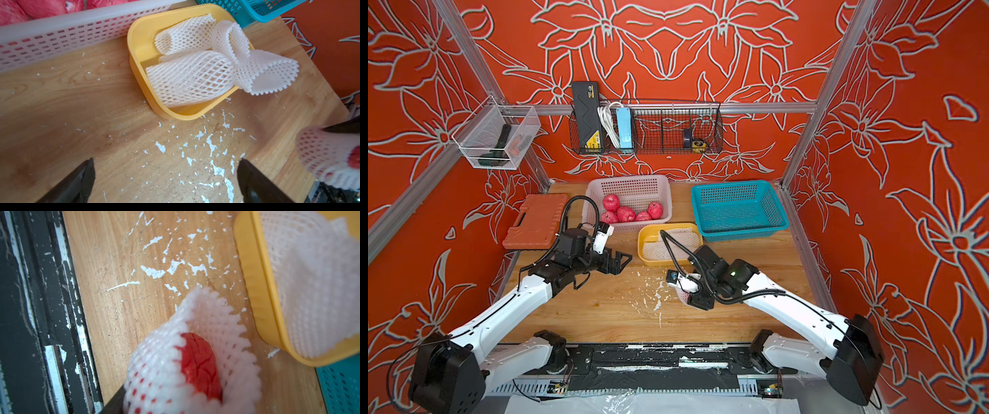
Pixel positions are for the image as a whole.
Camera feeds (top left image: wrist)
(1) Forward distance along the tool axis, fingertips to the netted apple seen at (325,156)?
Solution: Approx. 0.069m.
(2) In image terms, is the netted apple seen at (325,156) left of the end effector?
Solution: No
